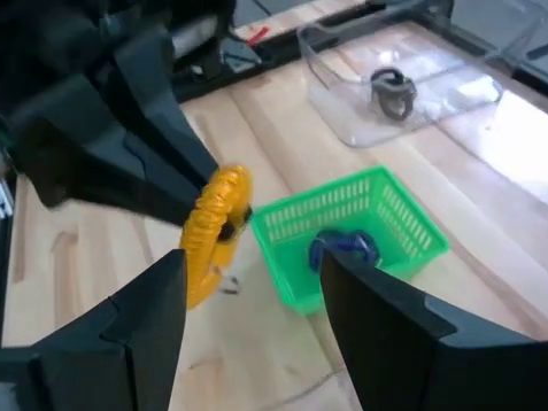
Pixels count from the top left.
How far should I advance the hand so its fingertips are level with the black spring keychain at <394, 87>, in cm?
The black spring keychain at <394, 87>: 35.1 centimetres.

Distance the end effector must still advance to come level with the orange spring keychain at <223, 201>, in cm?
About 2.0 centimetres, forward only.

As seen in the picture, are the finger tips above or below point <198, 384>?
The finger tips appear above point <198, 384> in the picture.

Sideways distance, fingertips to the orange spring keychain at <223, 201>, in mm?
That's 11 millimetres to the left.

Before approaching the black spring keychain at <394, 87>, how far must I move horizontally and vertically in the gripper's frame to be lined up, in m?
Shift 0.182 metres to the right and 0.031 metres up.

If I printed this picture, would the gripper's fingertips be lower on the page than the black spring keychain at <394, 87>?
Yes.

